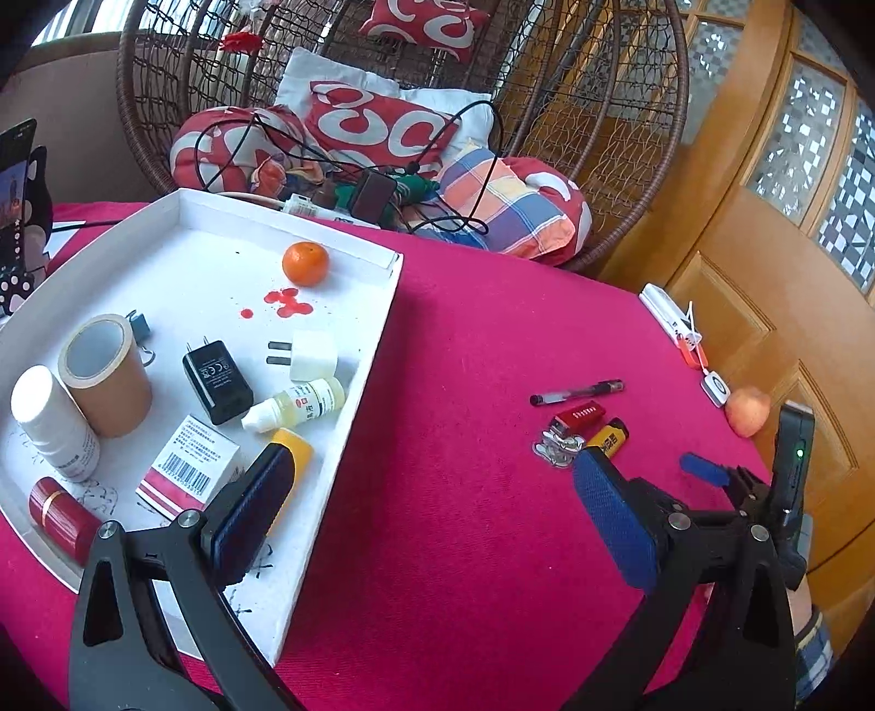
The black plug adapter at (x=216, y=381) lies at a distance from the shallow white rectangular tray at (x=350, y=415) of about 0.08 metres.
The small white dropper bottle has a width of 0.02 metres.
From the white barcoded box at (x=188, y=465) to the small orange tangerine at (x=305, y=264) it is 0.18 metres.
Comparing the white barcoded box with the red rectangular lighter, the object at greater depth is the red rectangular lighter.
